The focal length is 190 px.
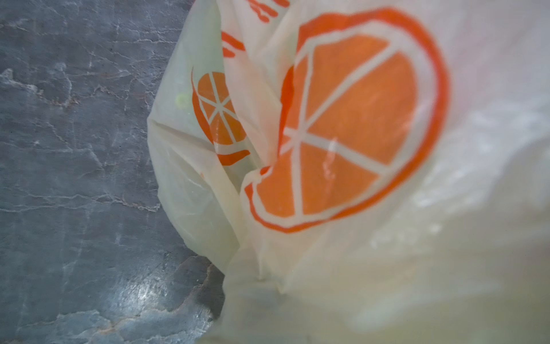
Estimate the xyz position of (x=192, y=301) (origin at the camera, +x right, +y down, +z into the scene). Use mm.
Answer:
(-54, 83, 126)

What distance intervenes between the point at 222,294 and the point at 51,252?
0.331 feet

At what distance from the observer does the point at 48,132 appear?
117mm

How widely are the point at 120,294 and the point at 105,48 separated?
5.94 inches

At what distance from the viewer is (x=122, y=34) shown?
0.447 ft

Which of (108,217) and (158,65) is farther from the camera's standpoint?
(158,65)

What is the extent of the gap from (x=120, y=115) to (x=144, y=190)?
0.051 meters

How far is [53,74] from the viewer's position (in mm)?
122

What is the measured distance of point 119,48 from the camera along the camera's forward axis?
0.441ft

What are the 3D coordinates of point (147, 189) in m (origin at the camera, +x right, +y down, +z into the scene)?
(-0.084, 0.015, 0.127)

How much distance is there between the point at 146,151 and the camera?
13.0 centimetres

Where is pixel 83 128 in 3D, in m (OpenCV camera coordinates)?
(-0.121, -0.022, 0.122)

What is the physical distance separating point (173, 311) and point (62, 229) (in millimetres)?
80

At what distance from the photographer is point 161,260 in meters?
0.124

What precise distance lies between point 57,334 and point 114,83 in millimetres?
142

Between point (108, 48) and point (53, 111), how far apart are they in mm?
52

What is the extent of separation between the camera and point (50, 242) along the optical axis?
0.110m

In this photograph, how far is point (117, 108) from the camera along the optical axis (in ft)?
0.423

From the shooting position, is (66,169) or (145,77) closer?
(66,169)

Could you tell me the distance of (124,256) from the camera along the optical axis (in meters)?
0.119
